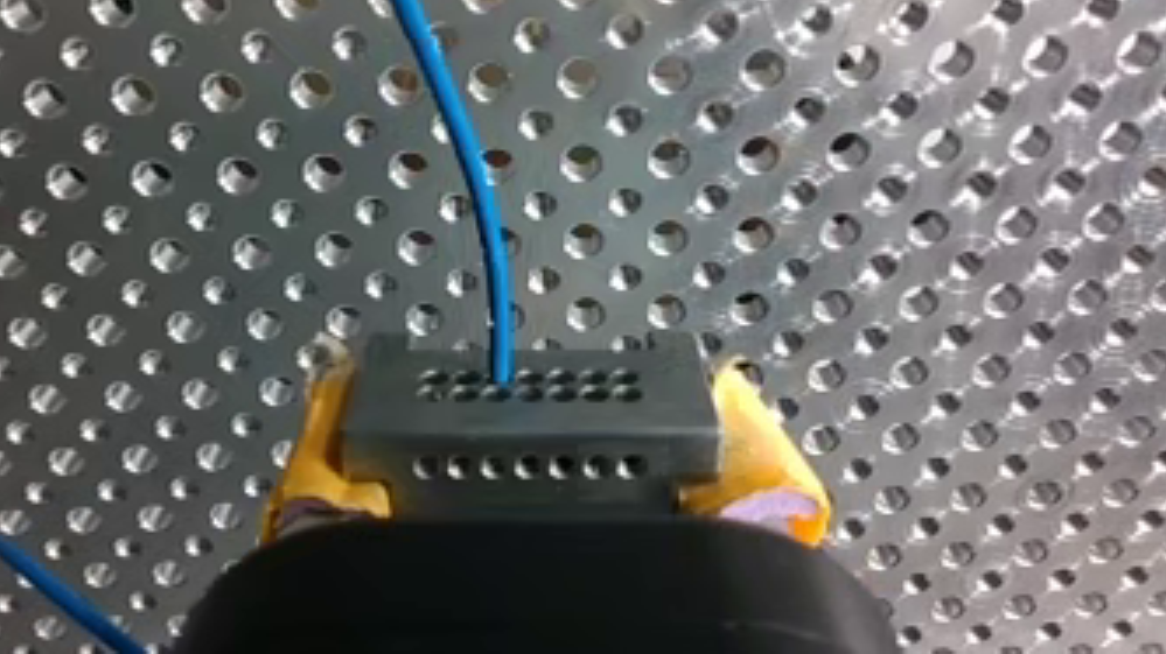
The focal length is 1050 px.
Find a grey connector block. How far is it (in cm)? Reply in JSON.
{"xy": [575, 442], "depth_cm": 12.4}
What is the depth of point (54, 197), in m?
0.249
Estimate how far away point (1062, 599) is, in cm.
30.0
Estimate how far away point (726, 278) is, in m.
0.255
